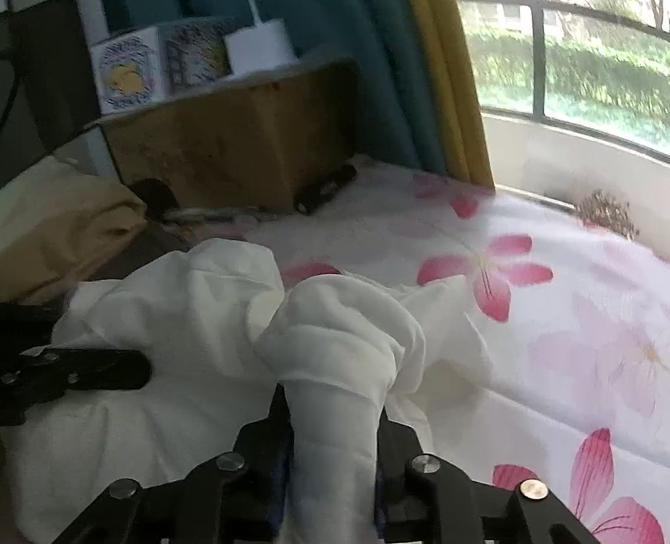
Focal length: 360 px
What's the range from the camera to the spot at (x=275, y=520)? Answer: 63 mm
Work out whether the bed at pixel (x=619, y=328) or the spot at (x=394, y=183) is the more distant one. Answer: The spot at (x=394, y=183)
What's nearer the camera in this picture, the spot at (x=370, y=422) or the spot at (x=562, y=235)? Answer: The spot at (x=370, y=422)
